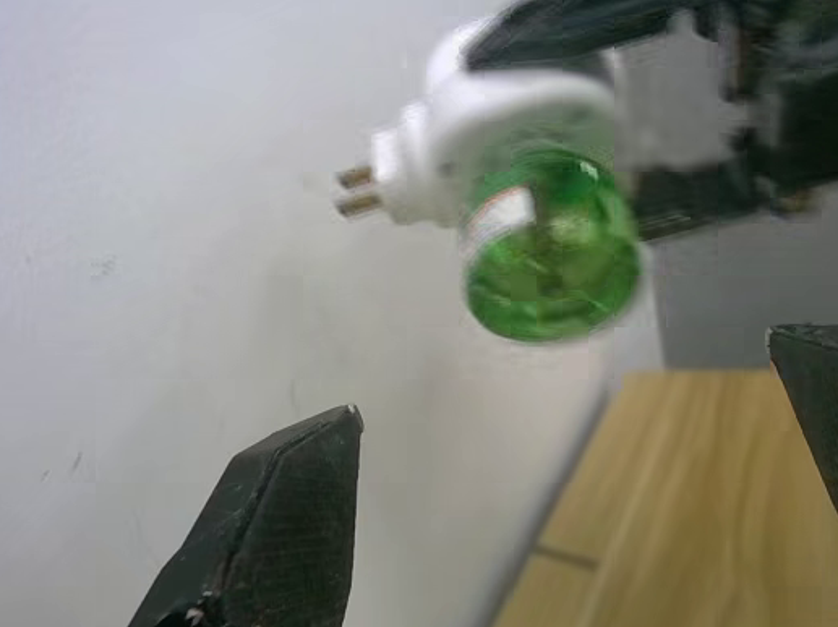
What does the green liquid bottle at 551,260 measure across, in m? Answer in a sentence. Measured across, the green liquid bottle at 551,260 comes to 0.041 metres.
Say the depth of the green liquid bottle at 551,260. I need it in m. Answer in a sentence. The green liquid bottle at 551,260 sits 0.153 metres from the camera.
